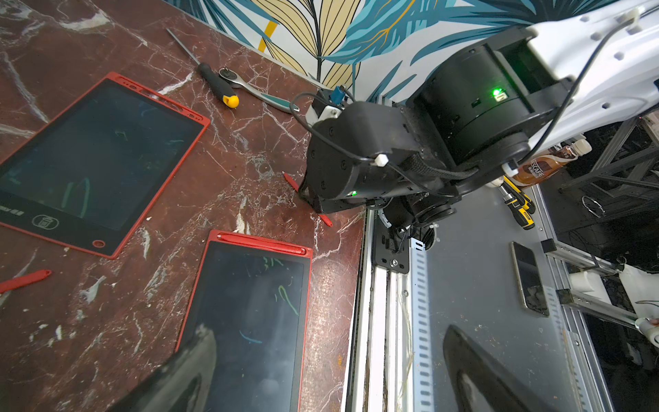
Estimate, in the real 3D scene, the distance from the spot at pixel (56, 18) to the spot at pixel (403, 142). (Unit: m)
That's roughly 0.531m.
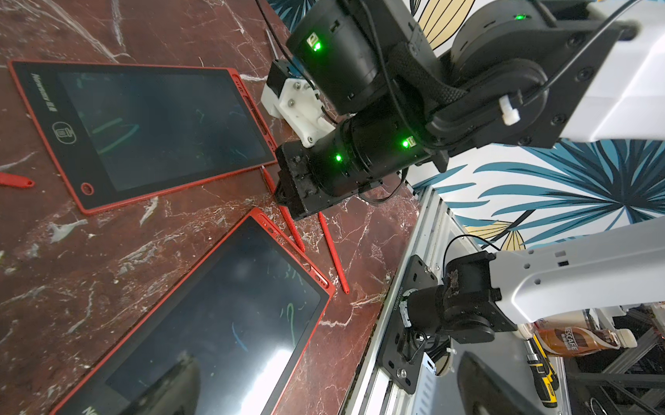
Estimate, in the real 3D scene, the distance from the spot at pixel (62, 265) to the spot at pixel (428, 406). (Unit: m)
That's roughly 0.445m.
